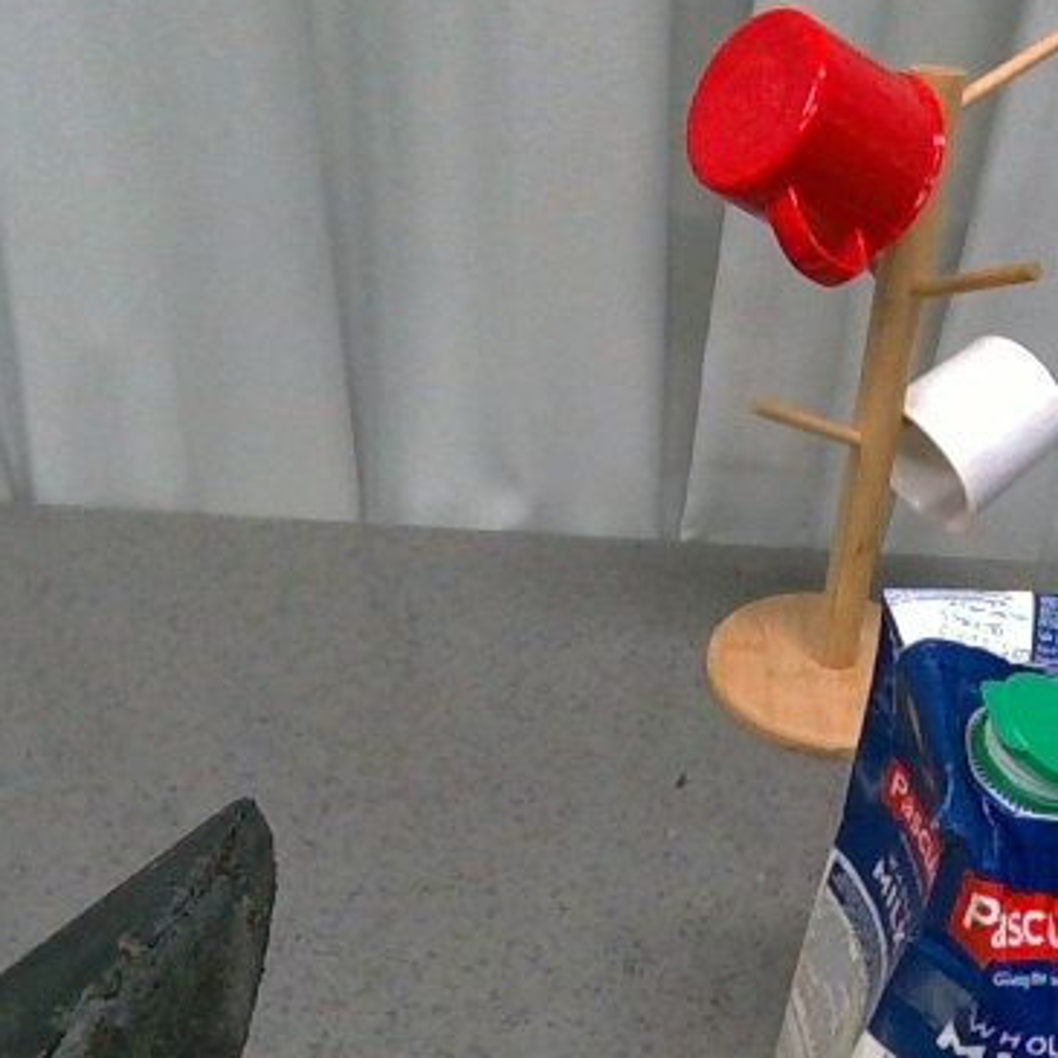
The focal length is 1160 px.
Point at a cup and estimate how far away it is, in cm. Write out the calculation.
Pixel: (810, 137)
Endpoints: (720, 47), (911, 220)
Size in pixels = sqrt((911 - 720)^2 + (220 - 47)^2) = 258 px
Real size: about 9.2 cm
Depth = focal length * real size / size in pixels = 1160 * 9.2 / 258 = 41.4 cm
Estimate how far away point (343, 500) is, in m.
0.70
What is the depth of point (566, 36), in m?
0.56
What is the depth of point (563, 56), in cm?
56.2
